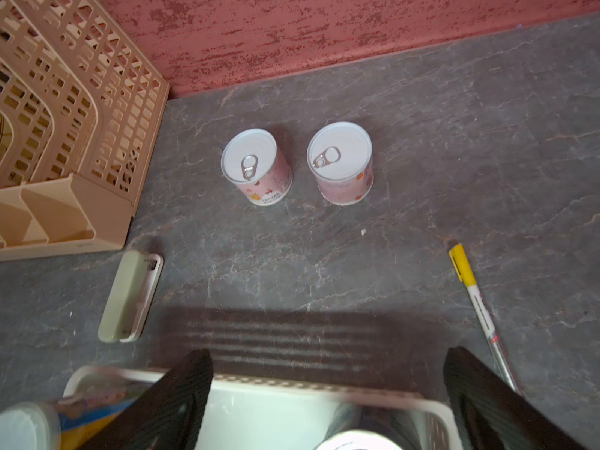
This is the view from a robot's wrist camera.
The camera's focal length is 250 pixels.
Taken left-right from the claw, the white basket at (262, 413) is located 0.07 meters left.
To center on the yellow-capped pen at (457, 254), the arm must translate right.
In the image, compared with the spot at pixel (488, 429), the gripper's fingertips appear higher.
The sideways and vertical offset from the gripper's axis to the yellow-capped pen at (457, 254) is 0.14 meters right and 0.06 meters down.
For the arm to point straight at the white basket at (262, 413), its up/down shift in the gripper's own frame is 0.20 meters down.
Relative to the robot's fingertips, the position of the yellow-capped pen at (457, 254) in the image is higher.
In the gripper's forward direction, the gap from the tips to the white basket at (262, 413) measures 0.09 meters.
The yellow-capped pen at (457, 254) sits 0.27 meters from the camera.
